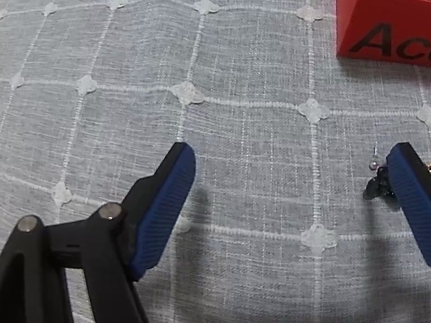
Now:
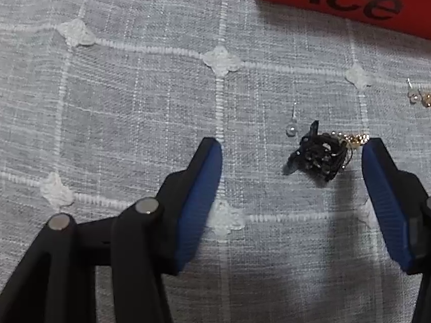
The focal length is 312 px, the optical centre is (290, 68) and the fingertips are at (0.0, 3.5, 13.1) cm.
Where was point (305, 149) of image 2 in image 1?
[380, 177]
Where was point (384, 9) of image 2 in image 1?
out of view
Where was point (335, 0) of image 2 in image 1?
[403, 51]
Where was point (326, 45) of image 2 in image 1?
[399, 91]
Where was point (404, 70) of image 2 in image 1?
out of view
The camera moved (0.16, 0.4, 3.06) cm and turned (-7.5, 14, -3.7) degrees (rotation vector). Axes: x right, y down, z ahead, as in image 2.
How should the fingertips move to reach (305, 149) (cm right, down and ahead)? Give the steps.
Same point in image 1: (380, 177)
Lens distortion: too large to triangulate
Depth by eye ~ 13.2 cm
Right of the camera = (x - centre x) * depth / focal length = (305 - 290) * 13.2 / 312 = 0.6 cm
Down from the camera = (y - centre y) * depth / focal length = (149 - 68) * 13.2 / 312 = 3.4 cm
From the fingertips = (right, down, depth) - fingertips = (0.6, 3.4, 13.2) - (0.0, 3.5, 13.1) = (0.6, -0.1, 0.1) cm
Between the fingers? yes
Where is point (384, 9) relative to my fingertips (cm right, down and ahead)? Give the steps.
Same point in image 1: out of view, so can't triangulate
Depth by eye ~ 16.6 cm
Right of the camera ~ 5.2 cm
Down from the camera ~ -3.3 cm
From the fingertips = (right, down, depth) - fingertips = (5.2, -3.3, 16.6) - (0.0, 3.5, 13.1) = (5.2, -6.8, 3.5) cm
Between the fingers? no
